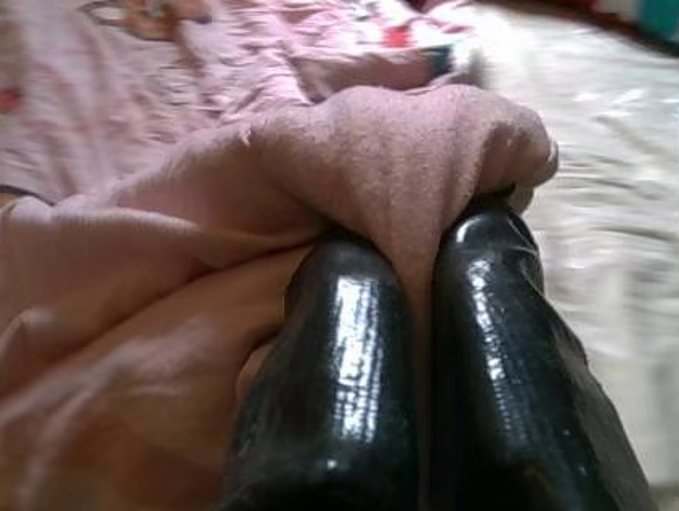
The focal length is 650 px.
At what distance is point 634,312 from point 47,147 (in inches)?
21.06

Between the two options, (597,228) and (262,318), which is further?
(597,228)

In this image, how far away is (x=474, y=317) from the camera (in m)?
0.064

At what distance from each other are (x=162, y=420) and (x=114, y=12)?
85.2 cm

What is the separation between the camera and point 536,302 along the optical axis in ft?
0.217

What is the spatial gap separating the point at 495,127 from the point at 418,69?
0.667m

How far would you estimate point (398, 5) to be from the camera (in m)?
0.946

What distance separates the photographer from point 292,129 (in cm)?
9.5

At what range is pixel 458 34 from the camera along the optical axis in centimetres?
84.4

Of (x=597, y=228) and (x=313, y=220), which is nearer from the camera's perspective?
(x=313, y=220)

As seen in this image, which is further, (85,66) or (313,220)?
(85,66)

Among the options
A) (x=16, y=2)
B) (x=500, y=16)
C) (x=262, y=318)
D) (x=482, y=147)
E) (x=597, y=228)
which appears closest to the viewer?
(x=482, y=147)

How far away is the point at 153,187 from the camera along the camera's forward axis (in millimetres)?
124

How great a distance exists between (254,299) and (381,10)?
0.923 meters

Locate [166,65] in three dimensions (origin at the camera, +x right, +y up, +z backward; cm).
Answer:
(-20.6, 22.5, -75.1)

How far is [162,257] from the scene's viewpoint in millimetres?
119

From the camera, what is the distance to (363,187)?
0.267 ft

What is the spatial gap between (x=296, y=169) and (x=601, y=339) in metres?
0.480

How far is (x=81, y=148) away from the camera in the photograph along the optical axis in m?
0.584

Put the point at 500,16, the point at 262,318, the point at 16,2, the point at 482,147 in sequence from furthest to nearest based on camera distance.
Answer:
the point at 500,16 > the point at 16,2 > the point at 262,318 > the point at 482,147

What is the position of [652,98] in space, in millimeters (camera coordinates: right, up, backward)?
(442, 221, -875)

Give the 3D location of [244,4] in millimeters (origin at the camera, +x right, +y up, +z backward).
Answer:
(-136, 358, -895)

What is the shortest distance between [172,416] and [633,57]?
104.1cm
